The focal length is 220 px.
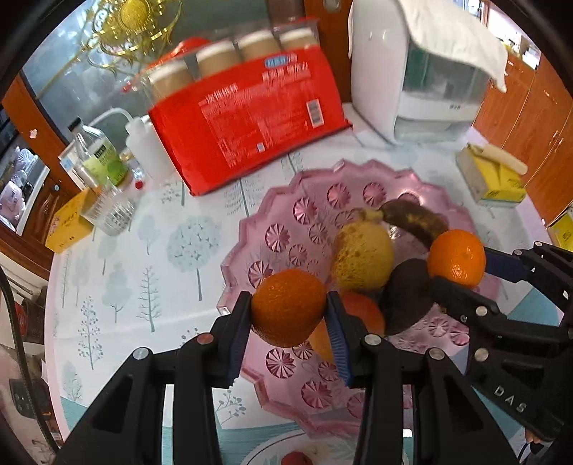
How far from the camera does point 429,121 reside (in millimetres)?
280

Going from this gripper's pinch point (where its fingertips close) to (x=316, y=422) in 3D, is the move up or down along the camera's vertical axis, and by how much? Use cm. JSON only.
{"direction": "down", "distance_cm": 10.2}

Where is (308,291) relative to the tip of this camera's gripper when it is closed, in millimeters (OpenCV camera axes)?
(12, -11, -24)

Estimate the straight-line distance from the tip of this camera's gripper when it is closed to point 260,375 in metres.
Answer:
0.074

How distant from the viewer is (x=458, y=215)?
0.191 metres

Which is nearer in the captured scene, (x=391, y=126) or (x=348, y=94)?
(x=391, y=126)

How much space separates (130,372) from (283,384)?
13.3 cm

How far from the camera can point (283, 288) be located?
0.105 metres

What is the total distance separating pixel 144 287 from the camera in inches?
10.43

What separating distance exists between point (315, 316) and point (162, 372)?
75mm

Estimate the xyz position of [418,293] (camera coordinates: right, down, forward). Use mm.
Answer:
(122, 47, 172)

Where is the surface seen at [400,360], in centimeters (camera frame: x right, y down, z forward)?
(4.0, 4.1, 6.1)

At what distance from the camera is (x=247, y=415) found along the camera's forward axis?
18.3 cm

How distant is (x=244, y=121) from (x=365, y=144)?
0.683ft

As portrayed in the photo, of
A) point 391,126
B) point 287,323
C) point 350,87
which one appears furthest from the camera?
point 350,87

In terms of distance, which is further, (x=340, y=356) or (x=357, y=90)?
(x=357, y=90)

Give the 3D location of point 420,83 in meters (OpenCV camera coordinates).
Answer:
(0.198, -0.233, 0.211)

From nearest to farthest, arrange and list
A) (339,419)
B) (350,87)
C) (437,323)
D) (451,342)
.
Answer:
(339,419) < (451,342) < (437,323) < (350,87)

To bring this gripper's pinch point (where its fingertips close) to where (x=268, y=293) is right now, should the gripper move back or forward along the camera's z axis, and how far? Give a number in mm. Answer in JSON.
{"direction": "back", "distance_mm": 26}

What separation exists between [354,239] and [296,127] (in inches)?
8.02

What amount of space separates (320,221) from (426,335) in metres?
0.176

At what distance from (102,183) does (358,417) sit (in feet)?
1.799

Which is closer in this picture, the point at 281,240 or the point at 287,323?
the point at 287,323

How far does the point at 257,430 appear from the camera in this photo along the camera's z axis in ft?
0.570

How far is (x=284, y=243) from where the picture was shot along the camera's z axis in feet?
0.753

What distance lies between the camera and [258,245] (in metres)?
0.213

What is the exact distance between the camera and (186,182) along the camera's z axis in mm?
294
